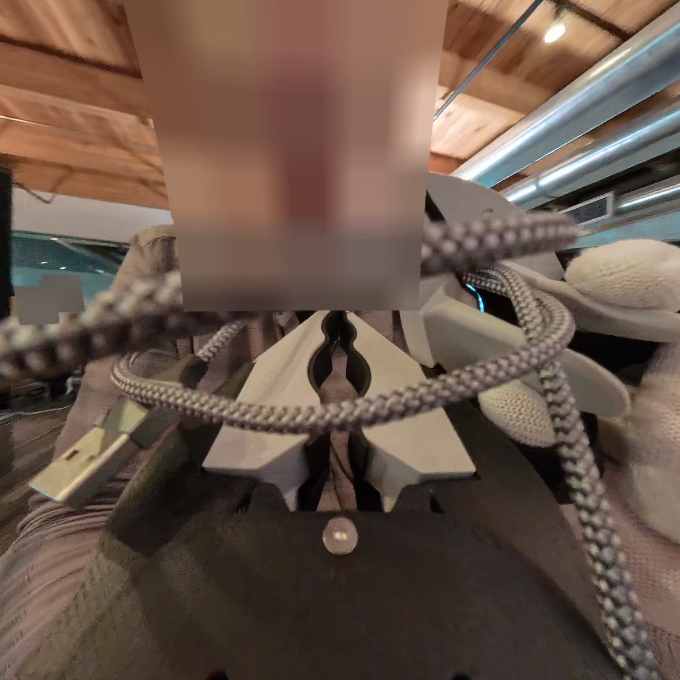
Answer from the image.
viewer distance to the surface at (33, 239) (centimeters): 440
the surface at (43, 261) observed depth (centimeters): 452
camera-to-surface at (202, 388) distance (centimeters): 31
